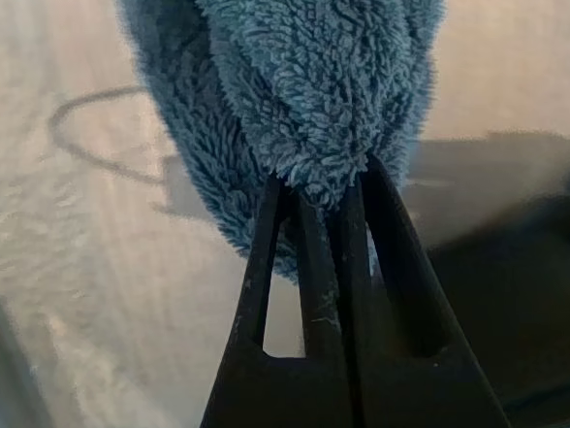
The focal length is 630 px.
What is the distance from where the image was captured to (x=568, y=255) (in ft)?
1.632

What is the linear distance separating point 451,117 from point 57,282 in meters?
0.383

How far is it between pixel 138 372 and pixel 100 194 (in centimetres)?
24.8

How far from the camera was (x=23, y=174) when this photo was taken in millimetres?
507

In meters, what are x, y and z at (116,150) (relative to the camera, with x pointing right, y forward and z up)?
(-0.134, 0.500, 0.050)

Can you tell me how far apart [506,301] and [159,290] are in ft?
1.033

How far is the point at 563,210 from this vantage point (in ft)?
1.902

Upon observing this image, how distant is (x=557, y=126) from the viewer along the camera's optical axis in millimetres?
518

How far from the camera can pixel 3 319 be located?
2.025ft

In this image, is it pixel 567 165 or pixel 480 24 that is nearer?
pixel 480 24

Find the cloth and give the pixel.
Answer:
[279,15]

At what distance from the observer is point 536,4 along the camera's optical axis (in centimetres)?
44.6

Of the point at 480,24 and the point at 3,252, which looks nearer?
the point at 480,24

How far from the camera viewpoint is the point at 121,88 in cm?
46.5

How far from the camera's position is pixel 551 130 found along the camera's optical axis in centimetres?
52.0

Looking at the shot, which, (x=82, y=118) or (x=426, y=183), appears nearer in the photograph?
(x=82, y=118)

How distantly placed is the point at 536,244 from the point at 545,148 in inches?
3.14

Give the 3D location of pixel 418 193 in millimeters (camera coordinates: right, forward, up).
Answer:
(115, 552, 18)
